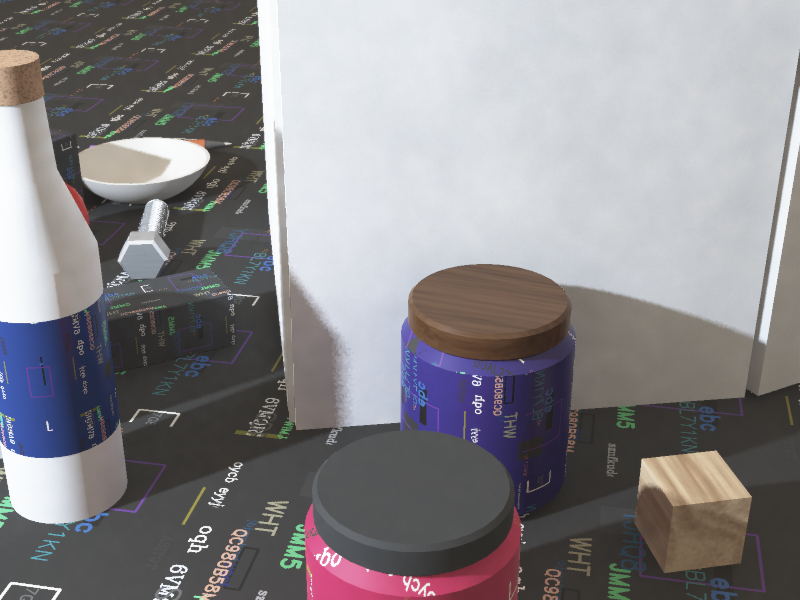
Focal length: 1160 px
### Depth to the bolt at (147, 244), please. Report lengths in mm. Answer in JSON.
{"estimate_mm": 829}

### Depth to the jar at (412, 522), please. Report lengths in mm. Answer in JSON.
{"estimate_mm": 439}

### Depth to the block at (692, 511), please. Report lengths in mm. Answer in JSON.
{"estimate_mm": 543}

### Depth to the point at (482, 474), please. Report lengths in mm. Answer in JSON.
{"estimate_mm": 467}

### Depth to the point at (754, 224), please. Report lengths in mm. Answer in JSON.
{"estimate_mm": 648}

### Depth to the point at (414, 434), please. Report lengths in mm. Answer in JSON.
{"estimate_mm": 493}

